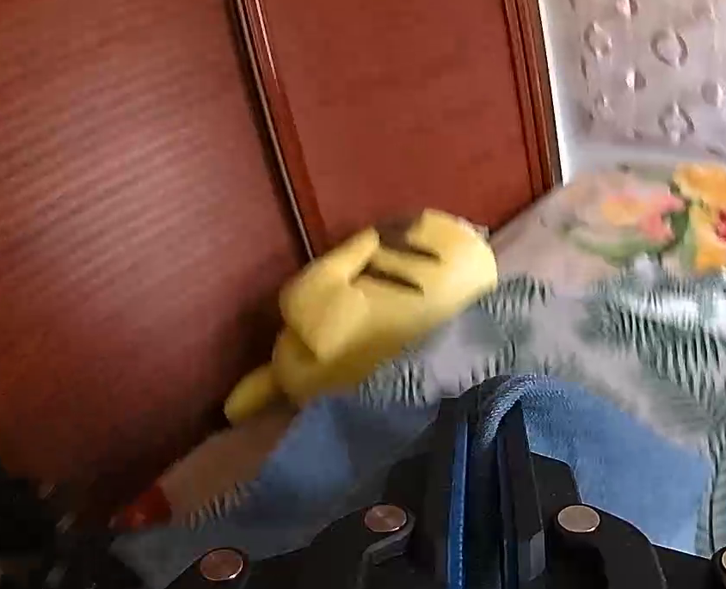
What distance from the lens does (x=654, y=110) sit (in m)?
1.690

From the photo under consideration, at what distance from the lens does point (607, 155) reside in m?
1.944

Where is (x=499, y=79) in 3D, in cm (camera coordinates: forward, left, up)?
(105.5, -27.6, 46.1)

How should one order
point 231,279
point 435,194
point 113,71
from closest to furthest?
point 113,71
point 231,279
point 435,194

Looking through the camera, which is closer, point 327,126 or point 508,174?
point 327,126

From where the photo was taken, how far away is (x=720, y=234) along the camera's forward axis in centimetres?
93.4

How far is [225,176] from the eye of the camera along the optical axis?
765mm

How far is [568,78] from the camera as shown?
1906 millimetres

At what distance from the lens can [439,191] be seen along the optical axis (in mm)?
1012

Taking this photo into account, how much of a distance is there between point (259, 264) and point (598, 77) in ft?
5.333

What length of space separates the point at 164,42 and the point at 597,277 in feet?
2.752

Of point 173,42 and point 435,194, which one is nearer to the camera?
point 173,42

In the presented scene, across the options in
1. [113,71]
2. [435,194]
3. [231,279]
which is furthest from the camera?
[435,194]

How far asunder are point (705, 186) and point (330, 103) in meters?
0.940

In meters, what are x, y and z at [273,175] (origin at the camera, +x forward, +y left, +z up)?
(0.814, 0.144, 0.181)

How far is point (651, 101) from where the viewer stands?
66.10 inches

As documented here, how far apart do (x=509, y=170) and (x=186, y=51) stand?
0.744 meters

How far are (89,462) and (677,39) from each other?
2.018 m

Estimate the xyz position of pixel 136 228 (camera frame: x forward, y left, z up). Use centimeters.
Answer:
(69.6, 31.9, 8.8)

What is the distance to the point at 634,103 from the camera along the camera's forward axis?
5.696 ft

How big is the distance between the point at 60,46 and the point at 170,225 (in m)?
0.300

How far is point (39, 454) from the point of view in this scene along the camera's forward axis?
0.649 meters

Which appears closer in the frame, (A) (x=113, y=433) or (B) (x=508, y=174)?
(A) (x=113, y=433)
